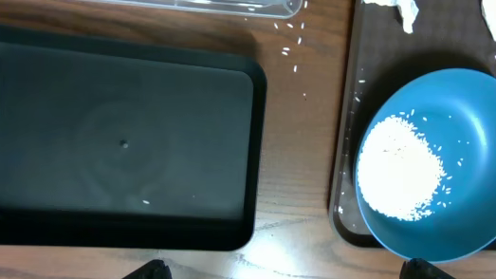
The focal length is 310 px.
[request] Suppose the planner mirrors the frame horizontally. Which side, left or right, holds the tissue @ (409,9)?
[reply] left
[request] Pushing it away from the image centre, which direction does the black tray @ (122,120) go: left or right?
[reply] left
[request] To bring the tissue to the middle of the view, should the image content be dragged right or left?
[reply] left
